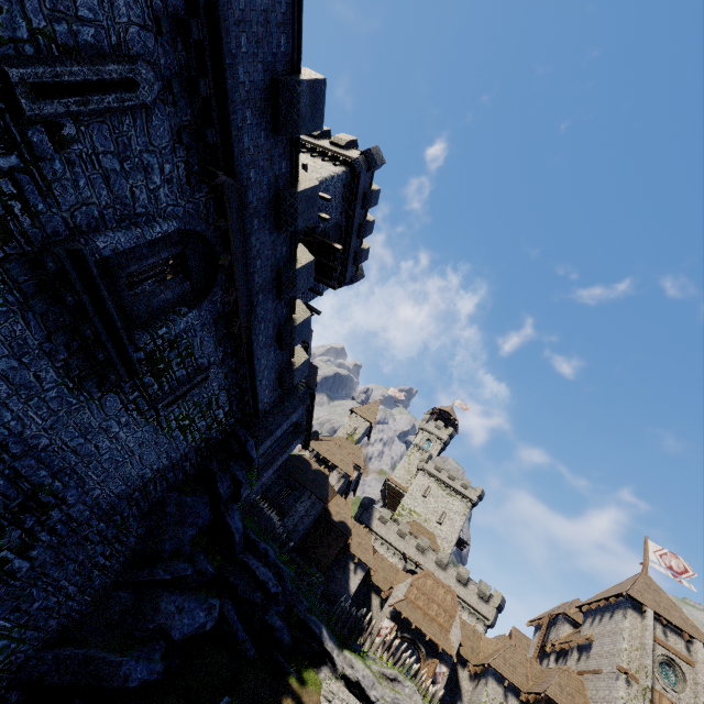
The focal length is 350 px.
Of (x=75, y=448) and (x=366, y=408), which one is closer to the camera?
(x=75, y=448)

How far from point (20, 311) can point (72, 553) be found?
9118 mm

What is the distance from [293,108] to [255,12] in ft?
6.87

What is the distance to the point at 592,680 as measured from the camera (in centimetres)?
2695

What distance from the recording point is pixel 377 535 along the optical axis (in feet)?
159

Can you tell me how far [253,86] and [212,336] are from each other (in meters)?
7.87

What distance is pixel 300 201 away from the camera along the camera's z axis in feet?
39.5

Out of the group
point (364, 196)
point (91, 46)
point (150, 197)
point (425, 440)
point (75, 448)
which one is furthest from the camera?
point (425, 440)

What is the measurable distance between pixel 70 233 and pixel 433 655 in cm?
3702

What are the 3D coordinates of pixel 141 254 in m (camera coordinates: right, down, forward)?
(-5.76, -2.66, 9.63)

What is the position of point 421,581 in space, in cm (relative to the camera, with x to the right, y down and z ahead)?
(642, 2107, 3234)

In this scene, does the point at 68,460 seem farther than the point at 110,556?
No

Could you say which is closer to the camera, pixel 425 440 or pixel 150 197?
pixel 150 197

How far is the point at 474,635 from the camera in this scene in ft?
109

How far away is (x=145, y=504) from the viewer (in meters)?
14.3

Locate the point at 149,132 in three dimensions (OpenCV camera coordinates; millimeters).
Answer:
(-4590, -4963, 7961)

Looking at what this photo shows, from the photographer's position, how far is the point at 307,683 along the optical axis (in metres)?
20.0

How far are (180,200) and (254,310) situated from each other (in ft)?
16.5

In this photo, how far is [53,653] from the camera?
1233 cm

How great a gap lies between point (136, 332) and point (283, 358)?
7681 mm

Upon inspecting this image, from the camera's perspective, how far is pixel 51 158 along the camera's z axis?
678 cm

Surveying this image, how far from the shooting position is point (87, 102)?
6703 mm

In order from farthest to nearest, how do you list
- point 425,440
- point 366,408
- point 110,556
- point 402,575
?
1. point 425,440
2. point 366,408
3. point 402,575
4. point 110,556
